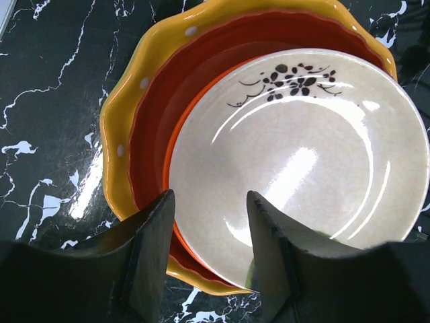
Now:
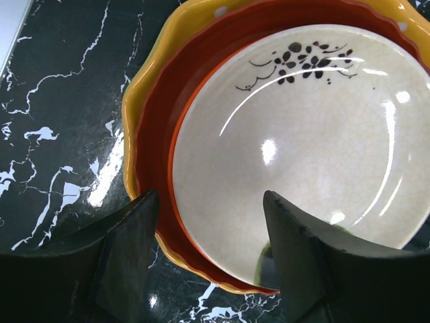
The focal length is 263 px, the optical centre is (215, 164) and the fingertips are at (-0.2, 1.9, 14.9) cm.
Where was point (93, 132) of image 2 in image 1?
[72, 145]
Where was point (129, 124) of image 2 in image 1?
[107, 136]
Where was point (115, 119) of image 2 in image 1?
[94, 131]
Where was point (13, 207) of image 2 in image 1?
out of view
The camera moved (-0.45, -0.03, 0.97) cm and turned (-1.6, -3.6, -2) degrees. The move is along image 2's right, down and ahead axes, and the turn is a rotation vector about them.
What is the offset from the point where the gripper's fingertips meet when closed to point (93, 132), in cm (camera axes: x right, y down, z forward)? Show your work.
In image 1: (72, 145)
Lens distortion: small
With the camera's turn undone = (72, 145) rotated by (1.6, 3.6, 2) degrees = (93, 134)
Parallax in y = 134 − 132 = 2 px, too small to triangulate
Depth ≈ 19.3 cm
Right of the camera ≈ -9.1 cm
Down from the camera ≈ -2.3 cm
From the fingertips = (right, down, depth) − fingertips = (-9.1, -2.3, 19.3) − (-0.2, 1.9, 14.9) = (-8.9, -4.2, 4.4) cm
Would closing now pinch that exact spot? no
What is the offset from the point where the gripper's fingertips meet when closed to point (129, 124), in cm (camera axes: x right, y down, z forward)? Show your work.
In image 1: (107, 136)
Lens distortion: small
With the camera's turn undone = (107, 136) rotated by (1.6, 3.6, 2) degrees = (127, 126)
Parallax in x = 127 − 129 = -2 px, too small to triangulate
Depth ≈ 13.7 cm
Right of the camera = (x − centre x) × depth ÷ focal length = (129 − 215) × 13.7 ÷ 263 = -4.5 cm
Down from the camera = (y − centre y) × depth ÷ focal length = (124 − 164) × 13.7 ÷ 263 = -2.1 cm
From the fingertips = (right, down, depth) − fingertips = (-4.5, -2.1, 13.7) − (-0.2, 1.9, 14.9) = (-4.3, -4.0, -1.2) cm
Would closing now pinch that exact spot? no
